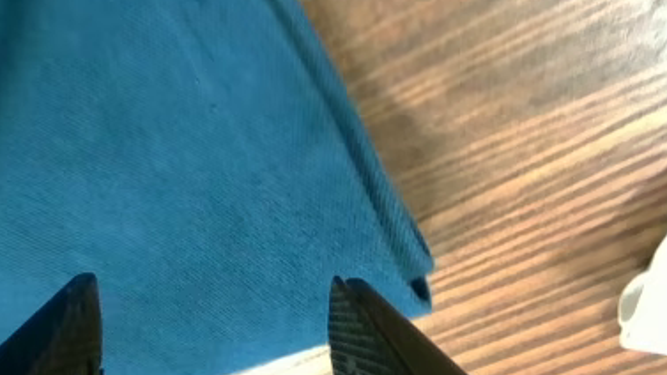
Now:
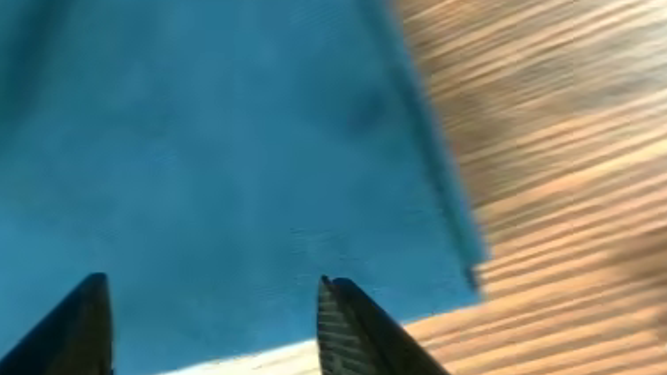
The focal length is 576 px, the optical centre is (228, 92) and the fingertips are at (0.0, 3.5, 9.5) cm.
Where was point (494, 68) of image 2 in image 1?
[422, 88]
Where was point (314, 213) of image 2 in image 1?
[265, 238]
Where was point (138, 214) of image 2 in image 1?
[102, 246]
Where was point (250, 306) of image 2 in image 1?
[218, 331]
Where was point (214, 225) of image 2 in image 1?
[175, 254]
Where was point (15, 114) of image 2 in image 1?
out of view
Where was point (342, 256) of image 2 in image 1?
[296, 277]
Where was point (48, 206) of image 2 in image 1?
[15, 244]
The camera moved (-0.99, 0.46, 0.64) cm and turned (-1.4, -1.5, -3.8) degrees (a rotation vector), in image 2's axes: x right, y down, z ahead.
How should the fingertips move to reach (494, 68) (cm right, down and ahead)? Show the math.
In image 1: (422, 88)
Lens distortion: small
Without the rotation = (422, 88) rotated by (1.4, 1.5, 3.8) degrees = (439, 87)
Parallax in x = 439 - 494 = -55 px
Pixels from centre = 439 - 228 = 211 px
Depth = (focal length × move right - pixels from centre × move ahead) / parallax = (576 × (-0.99) - 211 × 0.64) / (-55) = (-570.24 - 135.04) / (-55) = -705.28 / (-55) = 12.8 cm
Right of the camera = (x - centre x) × depth / focal length = (494 - 228) × 12.8 / 576 = 5.9 cm
Down from the camera = (y - centre y) × depth / focal length = (68 - 92) × 12.8 / 576 = -0.5 cm
From the fingertips = (right, down, depth) - fingertips = (5.9, -0.5, 12.8) - (0.0, 3.5, 9.5) = (5.9, -4.0, 3.3) cm
Between the fingers? no
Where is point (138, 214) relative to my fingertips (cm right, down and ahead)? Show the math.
In image 1: (102, 246)
Lens distortion: small
Without the rotation = (102, 246) rotated by (1.4, 1.5, 3.8) degrees = (109, 222)
Parallax in x = 109 - 138 = -29 px
Pixels from centre = 109 - 228 = -119 px
Depth = (focal length × move right - pixels from centre × move ahead) / parallax = (576 × (-0.99) - (-119) × 0.64) / (-29) = (-570.24 - (-76.16)) / (-29) = -494.08 / (-29) = 17.0 cm
Right of the camera = (x - centre x) × depth / focal length = (138 - 228) × 17.0 / 576 = -2.7 cm
Down from the camera = (y - centre y) × depth / focal length = (214 - 92) × 17.0 / 576 = 3.6 cm
From the fingertips = (right, down, depth) - fingertips = (-2.7, 3.6, 17.0) - (0.0, 3.5, 9.5) = (-2.7, 0.1, 7.5) cm
Between the fingers? no
